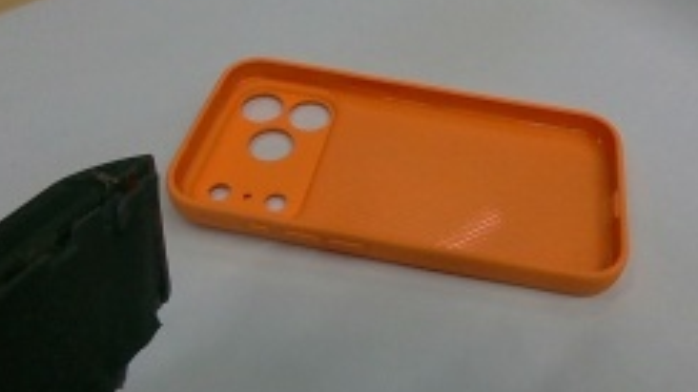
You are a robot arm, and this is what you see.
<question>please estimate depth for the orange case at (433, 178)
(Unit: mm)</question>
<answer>approx. 224 mm</answer>
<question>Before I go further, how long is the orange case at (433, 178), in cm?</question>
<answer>approx. 15.5 cm</answer>
